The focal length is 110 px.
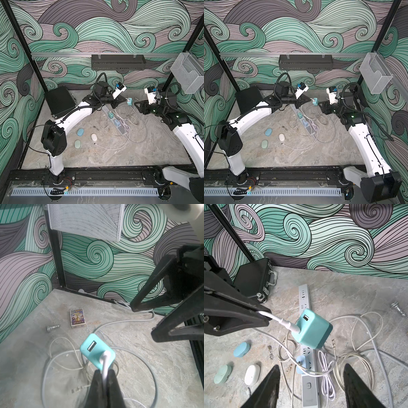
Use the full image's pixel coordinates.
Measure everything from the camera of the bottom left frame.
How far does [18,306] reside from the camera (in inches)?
19.29

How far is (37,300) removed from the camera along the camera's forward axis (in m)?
0.58

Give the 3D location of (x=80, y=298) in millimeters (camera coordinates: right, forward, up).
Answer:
(-113, 617, 36)

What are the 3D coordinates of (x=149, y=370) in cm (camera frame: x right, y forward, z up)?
(16.1, 38.5, -20.4)

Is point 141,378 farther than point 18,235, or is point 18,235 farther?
point 18,235

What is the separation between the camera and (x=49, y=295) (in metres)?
0.62

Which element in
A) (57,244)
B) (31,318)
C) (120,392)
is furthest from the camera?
(57,244)

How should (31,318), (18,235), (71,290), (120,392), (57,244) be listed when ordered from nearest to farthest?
1. (120,392)
2. (18,235)
3. (31,318)
4. (57,244)
5. (71,290)

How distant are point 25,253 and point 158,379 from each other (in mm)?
653

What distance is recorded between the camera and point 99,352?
129mm

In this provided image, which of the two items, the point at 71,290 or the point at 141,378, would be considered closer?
the point at 141,378

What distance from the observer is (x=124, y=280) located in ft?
1.94

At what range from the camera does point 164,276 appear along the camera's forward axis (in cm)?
14.6

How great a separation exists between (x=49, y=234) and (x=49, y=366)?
543 mm

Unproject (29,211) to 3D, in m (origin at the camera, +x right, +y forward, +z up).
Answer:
(-0.272, 0.442, 0.332)

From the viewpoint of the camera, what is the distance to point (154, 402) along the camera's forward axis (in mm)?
324

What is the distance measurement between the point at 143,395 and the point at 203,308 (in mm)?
349

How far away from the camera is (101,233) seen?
42.7 centimetres

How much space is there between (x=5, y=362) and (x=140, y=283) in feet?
2.01

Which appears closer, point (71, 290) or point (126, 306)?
point (126, 306)

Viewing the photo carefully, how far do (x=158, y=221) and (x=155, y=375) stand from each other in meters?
0.50

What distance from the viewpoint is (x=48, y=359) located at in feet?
1.29

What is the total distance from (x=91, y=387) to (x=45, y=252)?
2.069ft
